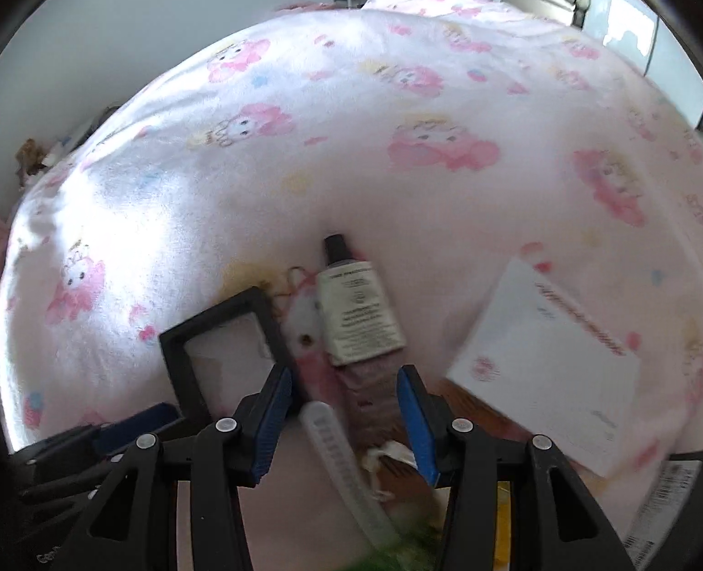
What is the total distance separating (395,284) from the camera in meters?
0.149

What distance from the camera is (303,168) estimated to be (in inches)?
6.61

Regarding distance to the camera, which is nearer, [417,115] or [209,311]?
[209,311]

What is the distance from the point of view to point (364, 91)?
0.239 m

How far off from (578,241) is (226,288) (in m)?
0.235

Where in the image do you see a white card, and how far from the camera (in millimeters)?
(548, 365), 126 millimeters

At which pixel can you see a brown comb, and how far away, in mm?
(406, 474), 116 mm

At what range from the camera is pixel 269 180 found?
16.6cm

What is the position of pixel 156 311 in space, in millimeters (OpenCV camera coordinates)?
(-122, 15, 146)

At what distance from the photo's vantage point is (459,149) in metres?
0.178

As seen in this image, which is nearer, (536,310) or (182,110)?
(536,310)

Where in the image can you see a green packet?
(393,557)

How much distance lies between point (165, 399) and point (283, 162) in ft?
0.551

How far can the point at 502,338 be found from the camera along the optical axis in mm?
135

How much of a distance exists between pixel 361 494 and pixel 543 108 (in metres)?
0.362

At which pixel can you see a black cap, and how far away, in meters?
(337, 249), 0.151 meters

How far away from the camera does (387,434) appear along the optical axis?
12.2cm

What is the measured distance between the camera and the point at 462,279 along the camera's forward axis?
0.149 meters

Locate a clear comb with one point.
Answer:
[343, 456]

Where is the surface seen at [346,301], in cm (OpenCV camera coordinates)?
(-0.3, 0.8, 14.2)

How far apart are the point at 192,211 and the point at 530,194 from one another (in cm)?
23.2

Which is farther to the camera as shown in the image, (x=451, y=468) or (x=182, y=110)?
(x=182, y=110)
